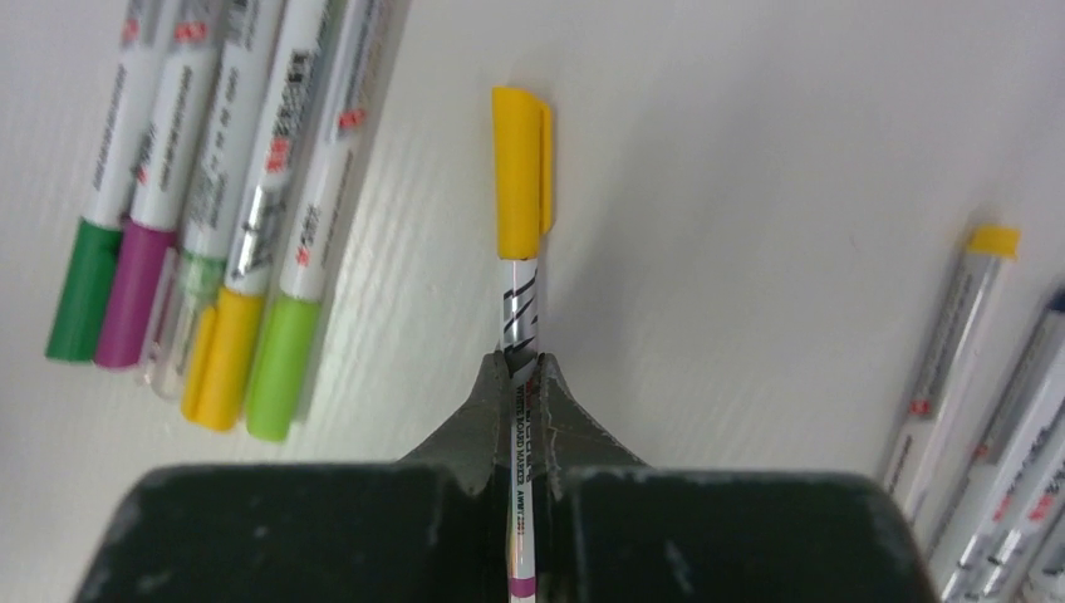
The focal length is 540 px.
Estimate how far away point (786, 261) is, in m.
0.147
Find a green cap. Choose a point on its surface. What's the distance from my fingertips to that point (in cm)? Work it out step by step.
Where the fingertips would meet: at (523, 364), depth ≈ 15.0 cm
Green cap: at (94, 256), depth ≈ 13.8 cm
Ahead = object depth − fingertip depth = 13.8 − 15.0 = -1.2 cm
Right of the fingertips ≈ -11.0 cm
Down from the fingertips ≈ -2.9 cm
Straight-line distance = √(ahead² + right² + down²) = √((-1.2)² + (-11.0)² + (-2.9)²) = 11.4 cm
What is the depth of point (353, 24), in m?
0.127
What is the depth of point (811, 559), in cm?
3.1
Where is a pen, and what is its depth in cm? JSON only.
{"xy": [142, 50], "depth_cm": 12.8}
